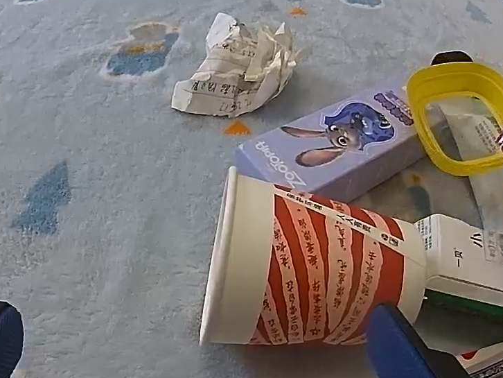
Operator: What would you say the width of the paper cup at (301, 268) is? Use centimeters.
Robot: 5.3 cm
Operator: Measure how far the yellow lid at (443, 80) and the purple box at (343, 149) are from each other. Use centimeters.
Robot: 8.5 cm
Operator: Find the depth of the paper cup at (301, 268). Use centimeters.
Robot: 13.6 cm
